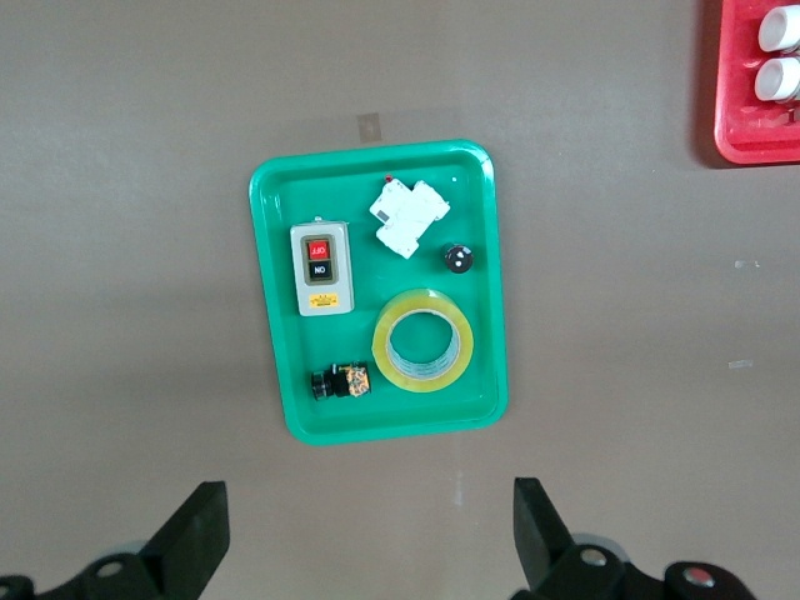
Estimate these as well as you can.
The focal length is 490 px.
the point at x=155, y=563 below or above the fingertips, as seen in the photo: below
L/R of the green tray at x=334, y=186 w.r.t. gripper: left
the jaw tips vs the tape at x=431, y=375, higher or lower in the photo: lower
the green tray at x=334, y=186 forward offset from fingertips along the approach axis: 39.5 cm
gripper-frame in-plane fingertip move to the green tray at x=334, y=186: left 6.8 cm / up 16.1 cm
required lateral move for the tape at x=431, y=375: right
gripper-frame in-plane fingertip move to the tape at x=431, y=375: right 4.1 cm / down 5.2 cm
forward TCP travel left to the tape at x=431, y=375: 38.6 cm
